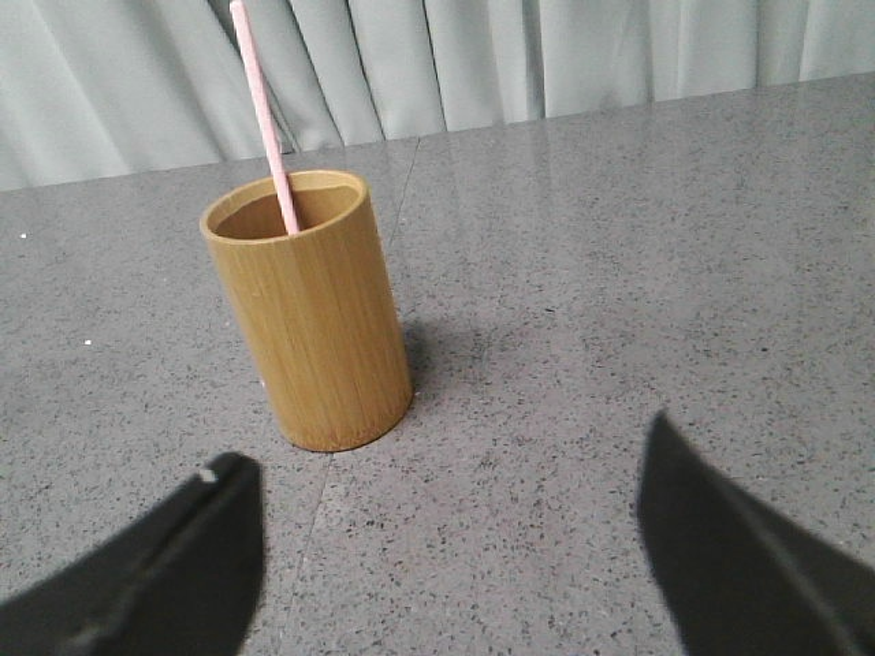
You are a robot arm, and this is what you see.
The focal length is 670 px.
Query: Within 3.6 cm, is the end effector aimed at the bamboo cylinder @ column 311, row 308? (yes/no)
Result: no
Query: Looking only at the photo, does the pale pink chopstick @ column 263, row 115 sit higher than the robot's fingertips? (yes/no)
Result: Yes.
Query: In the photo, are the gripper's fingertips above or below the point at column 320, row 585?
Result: The gripper's fingertips appear above the point at column 320, row 585 in the photo.
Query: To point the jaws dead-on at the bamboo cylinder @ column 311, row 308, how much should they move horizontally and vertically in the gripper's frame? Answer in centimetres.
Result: The alignment correction needed for the bamboo cylinder @ column 311, row 308 in the gripper's own frame is 6.1 cm left and 3.7 cm down.
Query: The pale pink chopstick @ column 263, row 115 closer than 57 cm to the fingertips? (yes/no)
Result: yes
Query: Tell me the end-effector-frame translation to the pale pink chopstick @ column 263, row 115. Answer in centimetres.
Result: It's 8.9 cm left, 4.5 cm up and 24.9 cm forward in the gripper's frame.
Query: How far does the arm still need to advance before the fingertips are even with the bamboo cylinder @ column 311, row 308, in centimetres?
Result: 19.6 cm or so.
